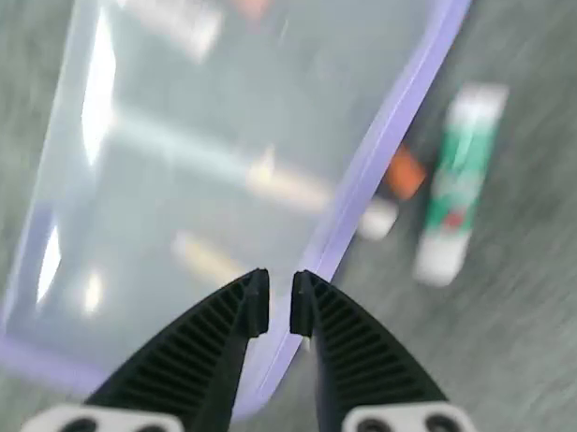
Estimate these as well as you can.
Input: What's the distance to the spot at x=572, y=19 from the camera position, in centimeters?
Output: 18.3 cm
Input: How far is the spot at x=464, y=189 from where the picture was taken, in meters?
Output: 0.204 m
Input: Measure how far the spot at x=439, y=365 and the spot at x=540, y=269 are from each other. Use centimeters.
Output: 7.5 cm
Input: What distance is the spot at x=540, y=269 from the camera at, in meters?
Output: 0.222 m
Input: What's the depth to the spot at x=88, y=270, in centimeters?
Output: 20.8 cm
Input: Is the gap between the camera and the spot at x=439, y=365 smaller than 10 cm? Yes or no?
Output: no
